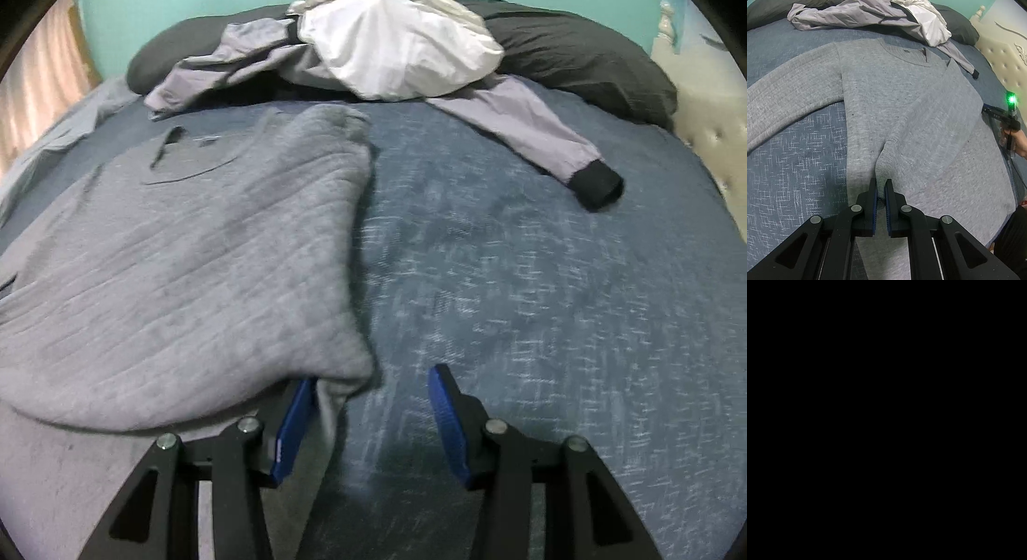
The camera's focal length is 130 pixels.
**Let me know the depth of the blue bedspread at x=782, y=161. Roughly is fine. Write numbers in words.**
fourteen centimetres

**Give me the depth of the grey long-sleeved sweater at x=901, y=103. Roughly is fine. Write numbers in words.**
twenty-three centimetres

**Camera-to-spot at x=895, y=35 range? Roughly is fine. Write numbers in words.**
thirty-nine centimetres

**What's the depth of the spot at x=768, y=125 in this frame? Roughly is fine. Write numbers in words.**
thirteen centimetres

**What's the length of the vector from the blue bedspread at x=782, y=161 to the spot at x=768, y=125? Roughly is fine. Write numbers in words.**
six centimetres

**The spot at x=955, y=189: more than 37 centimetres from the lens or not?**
no

